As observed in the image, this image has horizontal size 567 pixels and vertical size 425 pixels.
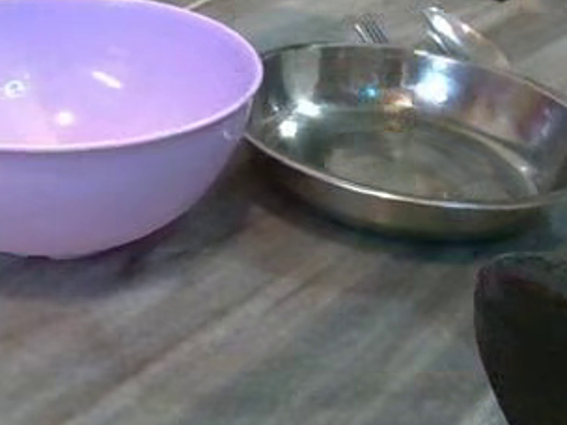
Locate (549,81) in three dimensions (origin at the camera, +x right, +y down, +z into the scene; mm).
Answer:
(155, -78, 471)

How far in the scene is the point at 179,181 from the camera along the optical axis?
231mm

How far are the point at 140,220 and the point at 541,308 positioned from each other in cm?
16.1

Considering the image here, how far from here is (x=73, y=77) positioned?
306 mm

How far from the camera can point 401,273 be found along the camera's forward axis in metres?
0.28

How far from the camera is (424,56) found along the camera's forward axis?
1.251ft

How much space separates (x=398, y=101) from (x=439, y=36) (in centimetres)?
11.4

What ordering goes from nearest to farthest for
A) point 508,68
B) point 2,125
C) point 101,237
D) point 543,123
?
point 101,237
point 2,125
point 543,123
point 508,68

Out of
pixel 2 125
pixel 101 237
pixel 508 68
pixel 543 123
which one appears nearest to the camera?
pixel 101 237

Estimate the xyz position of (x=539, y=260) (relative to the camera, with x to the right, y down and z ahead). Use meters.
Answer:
(0.031, 0.006, 0.098)

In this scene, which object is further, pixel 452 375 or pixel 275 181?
pixel 275 181

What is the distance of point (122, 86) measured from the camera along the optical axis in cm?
30.7

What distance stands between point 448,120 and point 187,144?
0.19 metres

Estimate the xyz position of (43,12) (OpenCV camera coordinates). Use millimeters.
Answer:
(-99, -83, 305)

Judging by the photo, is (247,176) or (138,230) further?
(247,176)

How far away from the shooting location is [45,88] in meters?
0.30

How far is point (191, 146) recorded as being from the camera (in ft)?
0.72

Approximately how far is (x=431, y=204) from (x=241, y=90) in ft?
0.26

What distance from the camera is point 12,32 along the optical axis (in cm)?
29.9

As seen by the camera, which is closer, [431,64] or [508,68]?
[431,64]

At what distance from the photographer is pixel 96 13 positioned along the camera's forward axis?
0.31 m

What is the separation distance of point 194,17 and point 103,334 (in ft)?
0.44

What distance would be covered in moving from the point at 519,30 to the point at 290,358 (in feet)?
1.28
